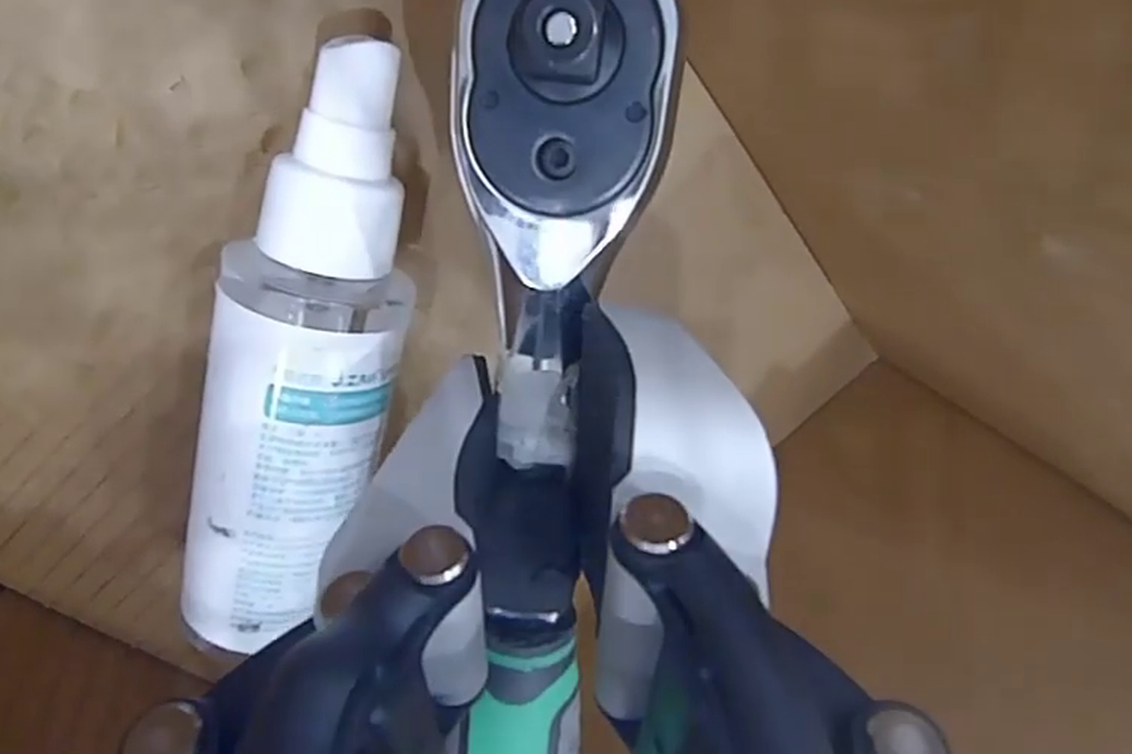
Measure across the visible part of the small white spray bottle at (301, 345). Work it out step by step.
Actual span: about 3.7 cm
Endpoints: (212, 334), (398, 357)
Span in pixels = sqrt((398 - 212)^2 + (357 - 334)^2) = 187 px
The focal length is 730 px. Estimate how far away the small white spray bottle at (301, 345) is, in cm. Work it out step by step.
Distance from the camera = focal length * actual span / span in pixels = 730 * 3.7 / 187 = 14.4 cm
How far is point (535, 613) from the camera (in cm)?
10.3
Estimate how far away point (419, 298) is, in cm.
18.4
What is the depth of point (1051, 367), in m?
0.14
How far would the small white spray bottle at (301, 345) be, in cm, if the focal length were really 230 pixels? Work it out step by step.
Distance from the camera = focal length * actual span / span in pixels = 230 * 3.7 / 187 = 4.6 cm
